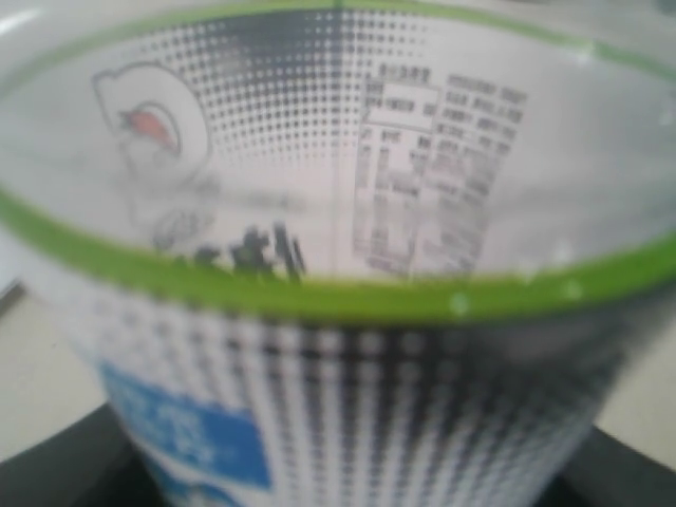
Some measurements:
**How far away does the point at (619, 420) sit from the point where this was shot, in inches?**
6.9 in.

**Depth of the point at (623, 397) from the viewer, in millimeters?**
183 mm.

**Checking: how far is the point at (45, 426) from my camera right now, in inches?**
7.1 in.

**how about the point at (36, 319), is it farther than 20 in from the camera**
Nope.

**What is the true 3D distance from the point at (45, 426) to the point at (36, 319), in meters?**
0.057 m.

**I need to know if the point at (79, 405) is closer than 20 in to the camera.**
Yep.

